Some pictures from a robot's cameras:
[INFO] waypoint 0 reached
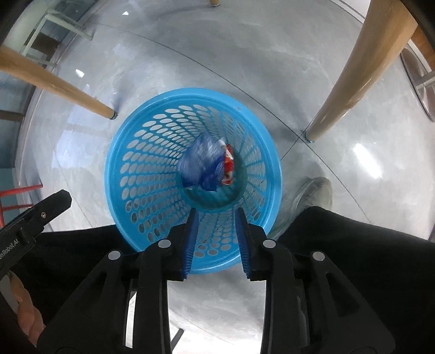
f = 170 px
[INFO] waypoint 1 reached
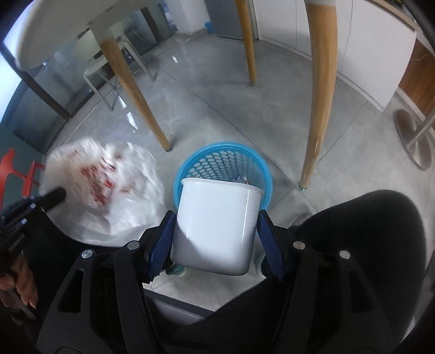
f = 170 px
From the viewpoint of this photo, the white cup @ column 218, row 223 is 100 mm away.
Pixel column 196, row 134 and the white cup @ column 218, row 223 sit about 797 mm from each other.
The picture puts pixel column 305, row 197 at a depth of 612 mm.
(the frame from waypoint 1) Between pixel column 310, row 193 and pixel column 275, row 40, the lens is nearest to pixel column 310, row 193.
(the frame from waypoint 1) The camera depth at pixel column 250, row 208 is 104 mm.
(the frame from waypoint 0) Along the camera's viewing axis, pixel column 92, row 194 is 557 mm out.
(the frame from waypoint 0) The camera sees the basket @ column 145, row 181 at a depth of 329 mm.
